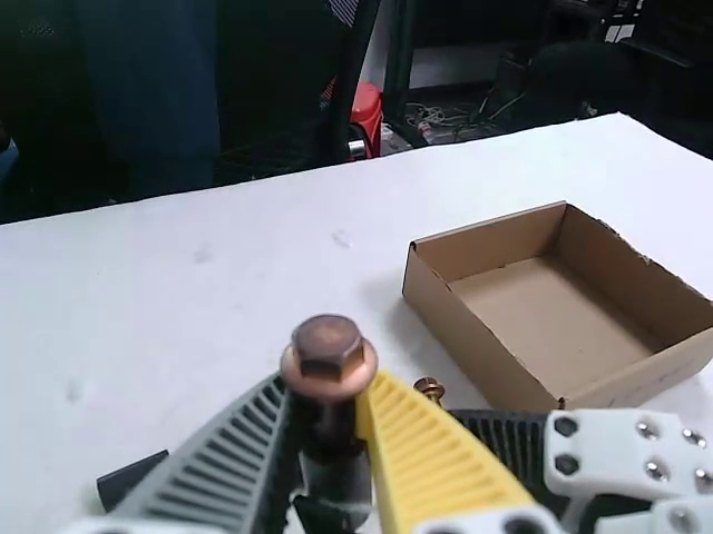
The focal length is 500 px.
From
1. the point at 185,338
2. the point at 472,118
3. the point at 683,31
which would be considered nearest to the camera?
the point at 185,338

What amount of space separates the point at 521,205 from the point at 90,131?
21.85 inches

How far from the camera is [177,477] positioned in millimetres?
79

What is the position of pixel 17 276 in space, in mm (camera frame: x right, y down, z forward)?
(-308, 6, 456)

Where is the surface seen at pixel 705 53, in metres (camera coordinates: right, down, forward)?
(1.014, -0.631, 1.457)

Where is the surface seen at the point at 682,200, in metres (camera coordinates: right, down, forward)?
(0.396, -0.085, 0.616)

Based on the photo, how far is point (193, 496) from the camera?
0.08 m

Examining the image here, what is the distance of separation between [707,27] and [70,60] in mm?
1653

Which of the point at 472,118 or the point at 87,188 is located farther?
the point at 472,118

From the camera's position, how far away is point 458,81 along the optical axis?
8.114ft

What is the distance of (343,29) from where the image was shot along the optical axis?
795 mm

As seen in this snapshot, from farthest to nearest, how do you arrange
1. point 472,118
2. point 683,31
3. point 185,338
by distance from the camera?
point 472,118
point 683,31
point 185,338

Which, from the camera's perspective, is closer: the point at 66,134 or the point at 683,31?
the point at 66,134

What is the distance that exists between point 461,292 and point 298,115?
49.1 cm

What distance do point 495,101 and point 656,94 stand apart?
83.8cm

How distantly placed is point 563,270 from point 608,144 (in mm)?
334

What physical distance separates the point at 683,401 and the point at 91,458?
41.9 cm

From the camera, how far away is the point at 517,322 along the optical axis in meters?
0.44

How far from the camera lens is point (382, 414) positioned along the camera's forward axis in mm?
103

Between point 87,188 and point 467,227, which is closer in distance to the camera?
point 467,227

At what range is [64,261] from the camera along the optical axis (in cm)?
47.2

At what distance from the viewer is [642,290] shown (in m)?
0.44

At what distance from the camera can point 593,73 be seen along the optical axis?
1705 millimetres
